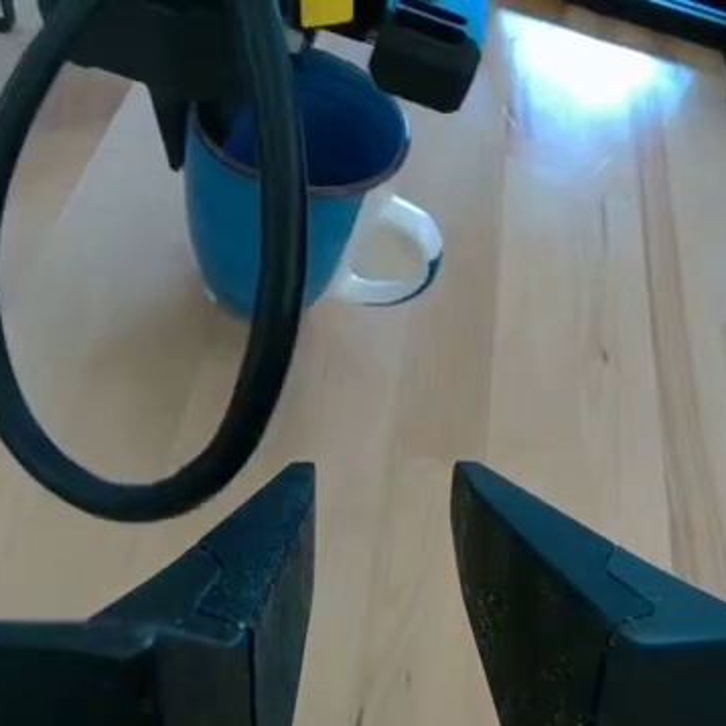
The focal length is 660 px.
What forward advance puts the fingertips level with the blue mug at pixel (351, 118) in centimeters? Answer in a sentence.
The approach-axis offset between the TCP and the blue mug at pixel (351, 118) is 18.0 cm.
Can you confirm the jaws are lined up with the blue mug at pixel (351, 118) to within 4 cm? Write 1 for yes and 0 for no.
0
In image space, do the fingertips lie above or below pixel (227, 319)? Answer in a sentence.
The fingertips appear below pixel (227, 319) in the shot.
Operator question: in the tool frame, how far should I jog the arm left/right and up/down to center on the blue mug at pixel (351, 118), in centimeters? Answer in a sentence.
In the gripper's frame, pointing the fingers straight at the blue mug at pixel (351, 118) calls for a shift of 0.2 cm to the right and 6.1 cm up.
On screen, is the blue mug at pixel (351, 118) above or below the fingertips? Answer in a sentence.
In the photo, the blue mug at pixel (351, 118) is above the fingertips.
